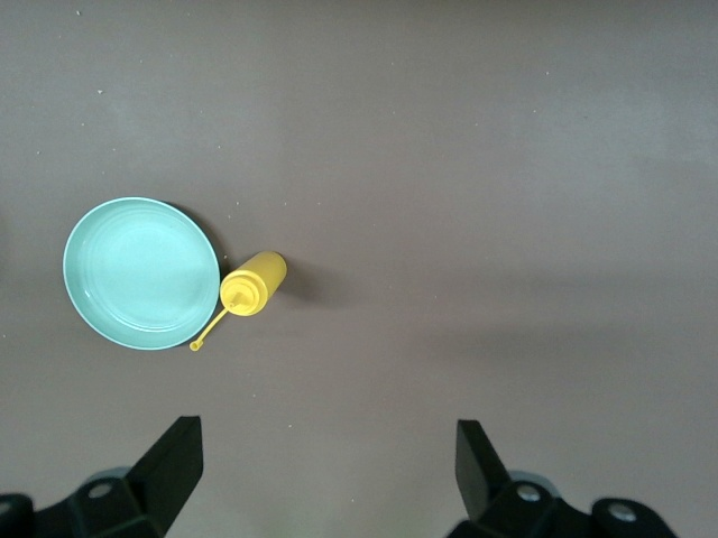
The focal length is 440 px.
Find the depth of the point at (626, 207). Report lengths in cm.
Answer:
55.3
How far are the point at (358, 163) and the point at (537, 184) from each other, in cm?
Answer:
22.8
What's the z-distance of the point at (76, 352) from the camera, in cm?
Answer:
59.4
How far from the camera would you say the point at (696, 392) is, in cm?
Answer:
60.4
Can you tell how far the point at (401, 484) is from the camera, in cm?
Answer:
63.5
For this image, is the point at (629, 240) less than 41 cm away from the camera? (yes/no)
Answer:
no
